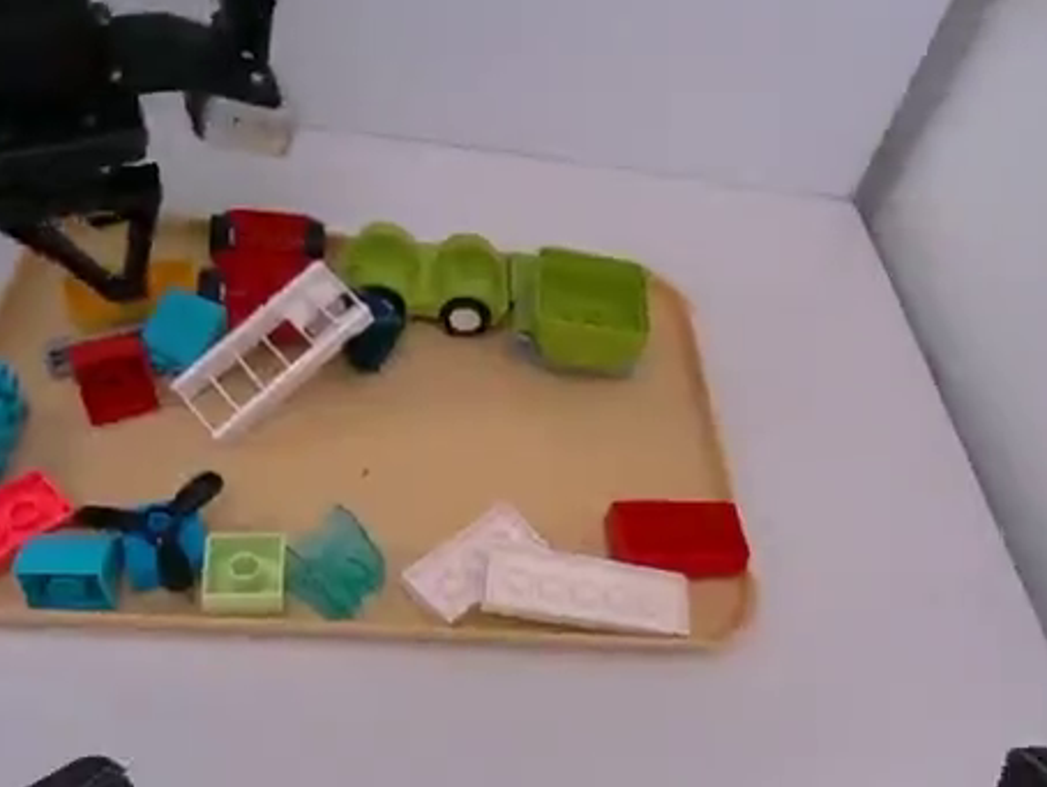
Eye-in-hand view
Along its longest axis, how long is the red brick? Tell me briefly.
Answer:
Tip to tip, the red brick measures about 6.8 cm.
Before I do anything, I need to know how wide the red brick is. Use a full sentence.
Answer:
A gripper closing on the red brick needs an opening of about 3.5 cm.
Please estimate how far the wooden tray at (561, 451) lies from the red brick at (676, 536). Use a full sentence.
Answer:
The distance separating the wooden tray and the red brick is roughly 8.4 cm.
